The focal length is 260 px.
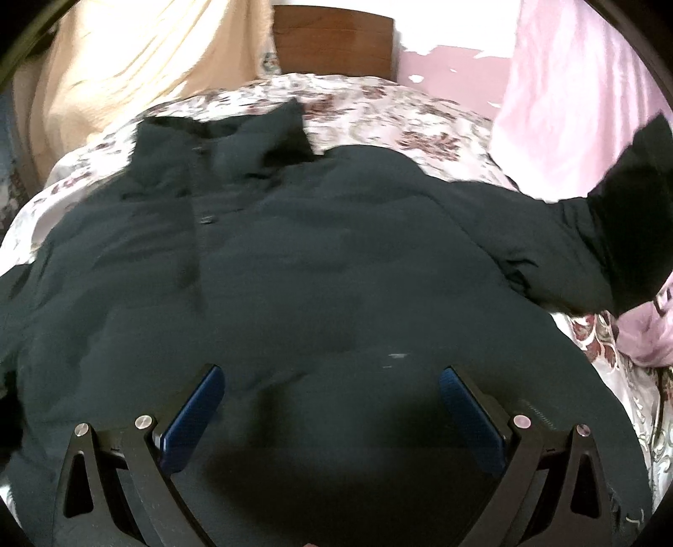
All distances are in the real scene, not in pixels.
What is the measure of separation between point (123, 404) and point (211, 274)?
118 mm

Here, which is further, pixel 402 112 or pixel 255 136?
pixel 402 112

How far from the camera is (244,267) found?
193 millimetres

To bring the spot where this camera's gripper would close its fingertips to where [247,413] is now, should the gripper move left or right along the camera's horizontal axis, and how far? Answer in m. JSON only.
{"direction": "left", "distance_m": 0.047}

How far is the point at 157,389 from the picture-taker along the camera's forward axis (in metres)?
0.122

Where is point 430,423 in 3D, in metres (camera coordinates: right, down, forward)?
(0.058, 0.077, 0.132)

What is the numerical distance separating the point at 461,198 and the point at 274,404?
302mm

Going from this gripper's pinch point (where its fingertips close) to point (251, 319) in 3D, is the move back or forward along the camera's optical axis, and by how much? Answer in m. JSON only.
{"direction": "forward", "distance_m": 0.036}

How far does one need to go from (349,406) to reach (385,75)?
69.32 inches

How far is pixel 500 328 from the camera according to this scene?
17.8 cm

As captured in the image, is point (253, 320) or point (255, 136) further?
point (255, 136)

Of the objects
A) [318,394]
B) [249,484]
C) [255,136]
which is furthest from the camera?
[255,136]

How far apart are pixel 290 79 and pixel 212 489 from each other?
1367mm

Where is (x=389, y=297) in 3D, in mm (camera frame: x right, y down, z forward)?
(43, 3, 192)

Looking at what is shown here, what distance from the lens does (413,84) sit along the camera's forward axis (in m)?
1.091

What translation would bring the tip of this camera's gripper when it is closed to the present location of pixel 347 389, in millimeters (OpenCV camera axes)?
(9, 22, 14)

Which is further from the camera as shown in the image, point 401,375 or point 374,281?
point 374,281

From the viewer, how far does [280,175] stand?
0.266 m

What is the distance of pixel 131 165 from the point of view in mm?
203

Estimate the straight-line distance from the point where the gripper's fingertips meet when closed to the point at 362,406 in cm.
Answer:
3.5

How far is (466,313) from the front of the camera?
18.7 cm

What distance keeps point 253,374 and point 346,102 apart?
0.765 metres

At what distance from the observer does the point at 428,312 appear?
18.6 centimetres

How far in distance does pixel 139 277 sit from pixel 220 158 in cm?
16.5

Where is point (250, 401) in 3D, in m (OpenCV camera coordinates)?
(-0.047, 0.061, 0.132)

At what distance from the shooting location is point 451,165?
0.407 meters

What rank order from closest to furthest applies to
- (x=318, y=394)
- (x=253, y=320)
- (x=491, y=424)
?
(x=491, y=424) < (x=318, y=394) < (x=253, y=320)
